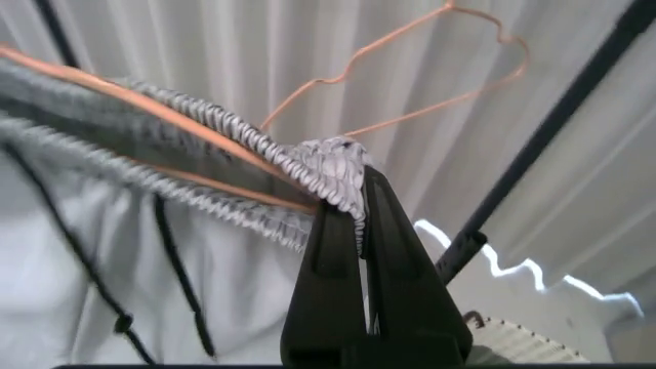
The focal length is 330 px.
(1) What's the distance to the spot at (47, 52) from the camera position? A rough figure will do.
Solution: about 1335 mm
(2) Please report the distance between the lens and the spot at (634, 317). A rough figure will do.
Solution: about 1206 mm
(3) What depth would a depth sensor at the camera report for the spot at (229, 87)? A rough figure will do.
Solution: about 1216 mm
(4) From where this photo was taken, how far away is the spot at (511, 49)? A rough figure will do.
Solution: about 826 mm
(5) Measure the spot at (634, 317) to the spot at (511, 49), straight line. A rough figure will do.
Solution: about 1143 mm
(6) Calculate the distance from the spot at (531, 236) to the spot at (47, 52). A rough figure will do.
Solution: about 2045 mm
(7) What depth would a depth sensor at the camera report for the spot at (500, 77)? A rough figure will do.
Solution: about 878 mm
